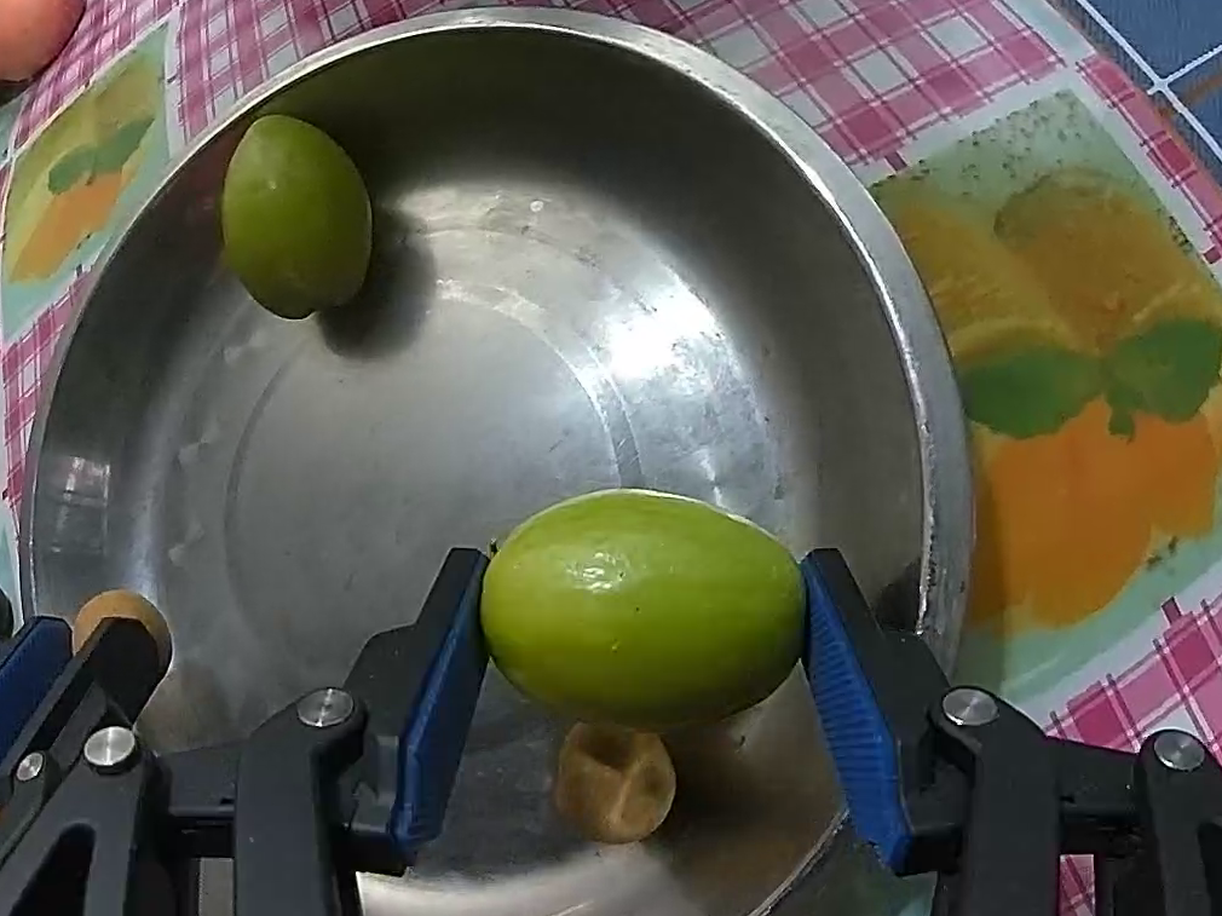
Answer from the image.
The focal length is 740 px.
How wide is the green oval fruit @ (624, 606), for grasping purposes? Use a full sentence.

The real-world width of the green oval fruit @ (624, 606) is close to 48 mm.

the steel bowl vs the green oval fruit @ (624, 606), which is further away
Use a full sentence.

Of the steel bowl and the green oval fruit @ (624, 606), the camera is farther from the steel bowl.

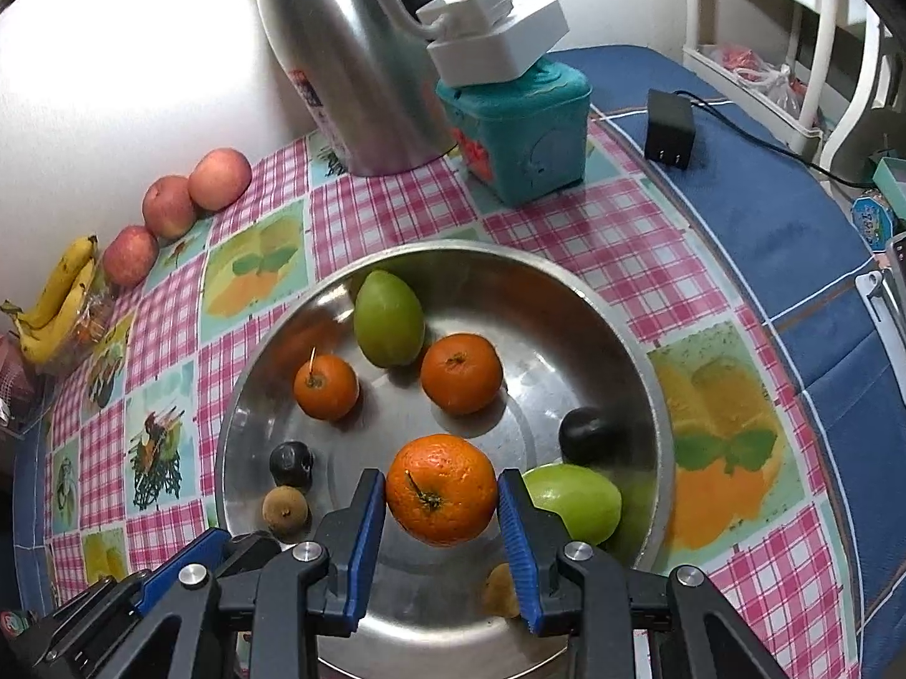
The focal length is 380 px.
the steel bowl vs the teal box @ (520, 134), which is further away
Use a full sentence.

Of the steel bowl and the teal box @ (520, 134), the camera is farther from the teal box.

